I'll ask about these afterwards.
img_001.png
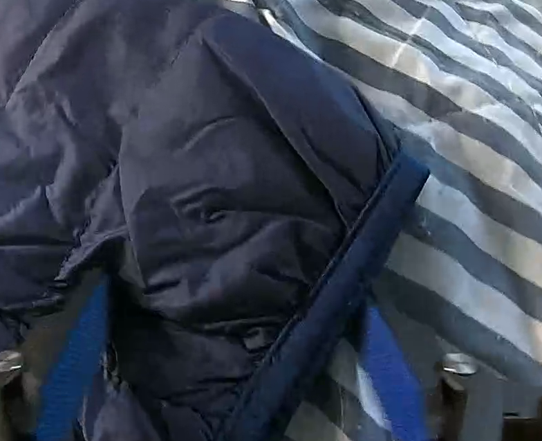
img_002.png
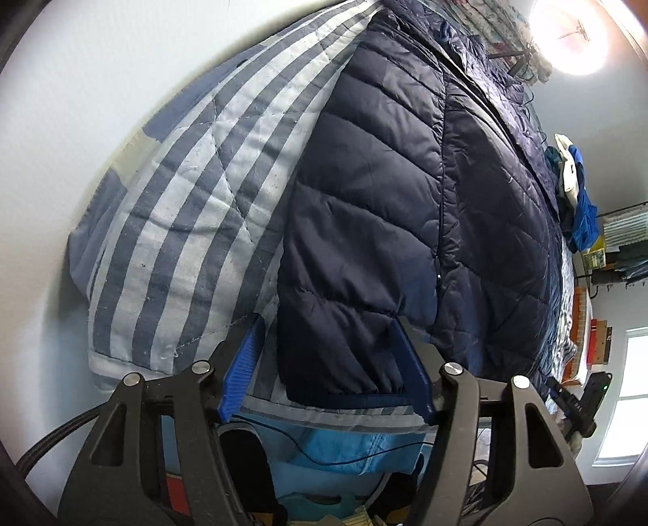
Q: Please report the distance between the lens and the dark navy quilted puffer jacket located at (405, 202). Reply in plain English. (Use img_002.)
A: The estimated depth of the dark navy quilted puffer jacket located at (405, 202) from the camera is 14.8 centimetres.
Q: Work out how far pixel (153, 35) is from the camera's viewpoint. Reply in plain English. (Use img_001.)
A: The depth at pixel (153, 35) is 12.9 centimetres.
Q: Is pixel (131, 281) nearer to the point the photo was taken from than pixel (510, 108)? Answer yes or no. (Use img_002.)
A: Yes.
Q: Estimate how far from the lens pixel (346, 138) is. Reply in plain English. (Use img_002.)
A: From the look of it, pixel (346, 138) is 14.5 centimetres from the camera.
